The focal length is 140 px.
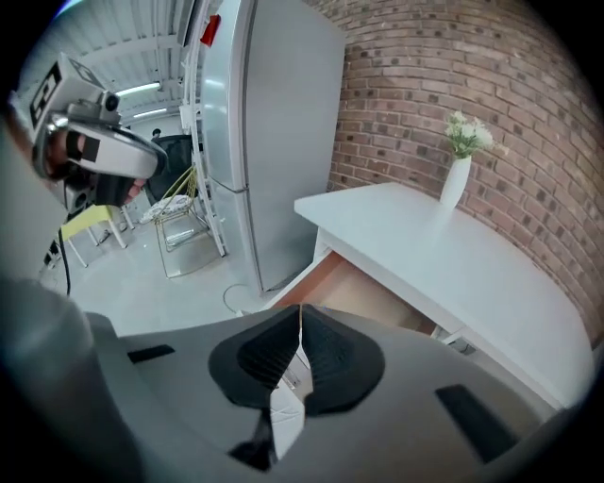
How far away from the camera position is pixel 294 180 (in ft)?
2.023

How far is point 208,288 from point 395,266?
1171 mm

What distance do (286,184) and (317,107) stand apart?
0.371 m

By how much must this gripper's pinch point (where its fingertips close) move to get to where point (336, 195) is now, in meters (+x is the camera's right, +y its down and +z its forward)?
(0.082, -0.143, 0.194)

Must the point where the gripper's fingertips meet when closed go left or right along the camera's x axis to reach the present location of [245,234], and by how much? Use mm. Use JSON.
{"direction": "left", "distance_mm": 225}

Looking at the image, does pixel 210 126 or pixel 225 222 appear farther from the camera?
pixel 225 222

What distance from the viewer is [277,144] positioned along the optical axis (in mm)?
470

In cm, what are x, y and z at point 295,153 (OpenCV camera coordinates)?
(-2.7, -34.9, 54.4)

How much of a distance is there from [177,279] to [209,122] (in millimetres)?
1159

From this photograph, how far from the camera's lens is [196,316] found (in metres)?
0.742

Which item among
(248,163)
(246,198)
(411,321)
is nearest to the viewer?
(411,321)

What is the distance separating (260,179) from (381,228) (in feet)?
1.476

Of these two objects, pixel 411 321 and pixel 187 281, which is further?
pixel 187 281

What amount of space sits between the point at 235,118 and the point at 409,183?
0.710 meters

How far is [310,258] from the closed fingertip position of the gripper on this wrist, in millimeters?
984

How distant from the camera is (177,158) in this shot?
83.6 cm

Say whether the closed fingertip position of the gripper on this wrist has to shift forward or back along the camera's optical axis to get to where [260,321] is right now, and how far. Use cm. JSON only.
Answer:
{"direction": "back", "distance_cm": 2.6}

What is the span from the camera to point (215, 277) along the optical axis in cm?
99.3

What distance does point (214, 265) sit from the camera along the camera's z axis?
1.078m

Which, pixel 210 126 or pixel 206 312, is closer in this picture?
pixel 210 126

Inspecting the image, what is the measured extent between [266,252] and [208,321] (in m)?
0.623

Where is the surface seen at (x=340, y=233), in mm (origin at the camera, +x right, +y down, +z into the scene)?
(50, -5, 183)

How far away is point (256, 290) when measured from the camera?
0.809 meters

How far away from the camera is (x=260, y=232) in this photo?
621mm

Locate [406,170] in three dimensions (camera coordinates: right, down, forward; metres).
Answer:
(0.458, -0.294, 0.513)

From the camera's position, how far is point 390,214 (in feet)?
0.841

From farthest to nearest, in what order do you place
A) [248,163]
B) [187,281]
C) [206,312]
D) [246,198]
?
[187,281], [206,312], [246,198], [248,163]
